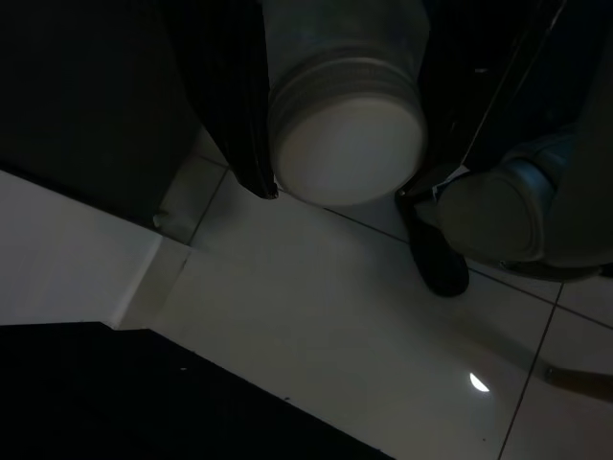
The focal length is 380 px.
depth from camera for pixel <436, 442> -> It's roughly 53.3 cm from the lens.
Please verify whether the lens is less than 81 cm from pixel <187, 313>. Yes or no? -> Yes
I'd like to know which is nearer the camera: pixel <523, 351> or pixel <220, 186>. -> Looks like pixel <523, 351>.
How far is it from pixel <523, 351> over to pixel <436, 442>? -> Roughly 18.5 cm.
